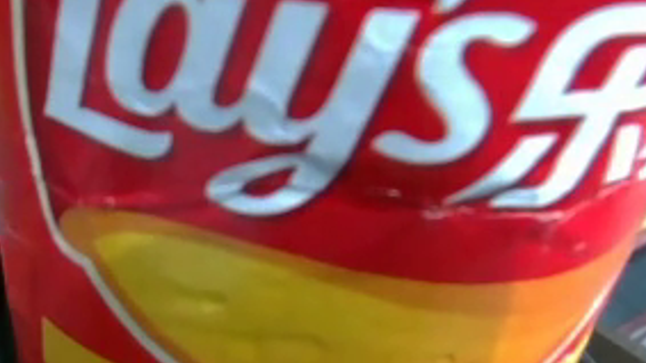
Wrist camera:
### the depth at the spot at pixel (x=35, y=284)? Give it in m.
0.060 m.

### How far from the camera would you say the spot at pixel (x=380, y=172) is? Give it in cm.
5.1 cm.

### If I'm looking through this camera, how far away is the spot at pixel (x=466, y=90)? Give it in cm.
4.9 cm.

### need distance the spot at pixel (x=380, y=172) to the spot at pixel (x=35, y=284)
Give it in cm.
3.1 cm.

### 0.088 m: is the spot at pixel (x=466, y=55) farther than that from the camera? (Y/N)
N.

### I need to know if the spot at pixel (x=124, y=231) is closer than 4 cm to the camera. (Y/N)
N.

